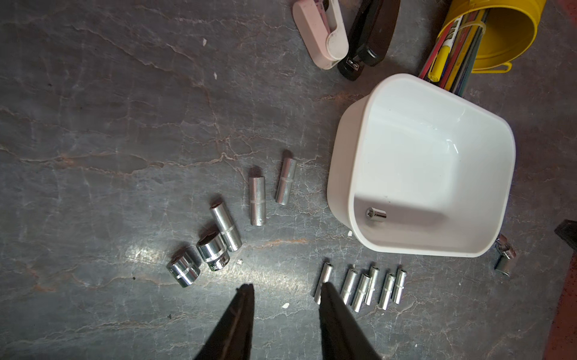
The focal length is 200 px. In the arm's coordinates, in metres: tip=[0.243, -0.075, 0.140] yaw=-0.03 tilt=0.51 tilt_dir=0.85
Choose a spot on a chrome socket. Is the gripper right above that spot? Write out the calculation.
Chrome socket: pixel (231, 236)
Where the gripper would land: (245, 218)
Offset right in the image ≈ -0.016 m
Offset up in the image ≈ -0.013 m
Image right, in the arm's axes = (cos(yaw), sin(yaw)) = (cos(-0.03), sin(-0.03)) = (1.000, -0.030)
Image up, in the arm's axes = (-sin(yaw), cos(yaw)) = (0.030, 1.000)
Move = offset right · image right + offset up · image up = -0.016 · (1.000, -0.030) + (-0.013) · (0.030, 1.000) = (-0.016, -0.013) m
Goal = tip + move = (0.243, -0.075) + (-0.016, -0.013) = (0.227, -0.088) m
Distance to move = √((-0.016)² + (-0.013)²) = 0.021 m
Lined up (within 0.02 m)? 0.021 ≥ 0.02, so no
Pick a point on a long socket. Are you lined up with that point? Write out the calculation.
Long socket: pixel (327, 268)
Where the gripper would land: (245, 218)
Offset right in the image ≈ 0.099 m
Offset up in the image ≈ -0.066 m
Image right, in the arm's axes = (cos(yaw), sin(yaw)) = (cos(-0.03), sin(-0.03)) = (1.000, -0.030)
Image up, in the arm's axes = (-sin(yaw), cos(yaw)) = (0.030, 1.000)
Move = offset right · image right + offset up · image up = 0.099 · (1.000, -0.030) + (-0.066) · (0.030, 1.000) = (0.097, -0.069) m
Goal = tip + move = (0.243, -0.075) + (0.097, -0.069) = (0.340, -0.144) m
Distance to move = √(0.097² + (-0.069)²) = 0.119 m
Lined up (within 0.02 m)? 0.119 ≥ 0.02, so no
